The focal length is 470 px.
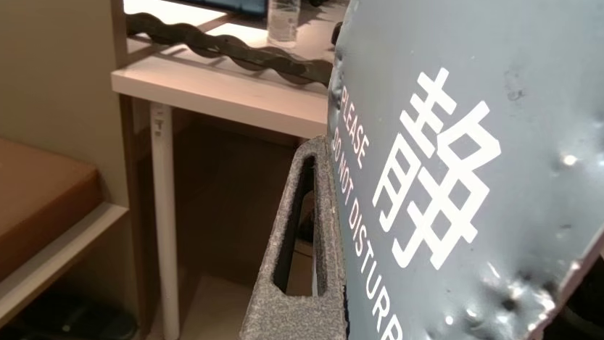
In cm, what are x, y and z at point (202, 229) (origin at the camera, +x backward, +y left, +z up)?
(-156.6, 33.1, -20.3)

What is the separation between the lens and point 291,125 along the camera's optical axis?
2.446ft

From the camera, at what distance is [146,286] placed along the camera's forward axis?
3.761 feet

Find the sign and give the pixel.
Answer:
[528, 85]

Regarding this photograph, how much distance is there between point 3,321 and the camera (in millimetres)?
700

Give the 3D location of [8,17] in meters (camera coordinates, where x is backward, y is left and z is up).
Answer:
(-0.822, 0.516, 0.269)

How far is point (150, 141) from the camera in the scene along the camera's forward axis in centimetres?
96.2

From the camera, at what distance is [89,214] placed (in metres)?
0.918

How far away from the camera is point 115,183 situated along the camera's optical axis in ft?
3.068

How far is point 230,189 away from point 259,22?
83.5 centimetres

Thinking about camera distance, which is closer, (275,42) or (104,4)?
(104,4)

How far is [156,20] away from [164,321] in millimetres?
698

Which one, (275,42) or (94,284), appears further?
(94,284)

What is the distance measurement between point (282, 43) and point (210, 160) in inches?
43.42

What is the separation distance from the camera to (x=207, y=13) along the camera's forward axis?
1115mm

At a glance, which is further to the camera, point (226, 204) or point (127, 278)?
point (226, 204)

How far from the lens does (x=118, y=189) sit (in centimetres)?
94.1

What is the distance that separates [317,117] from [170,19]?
0.490 metres
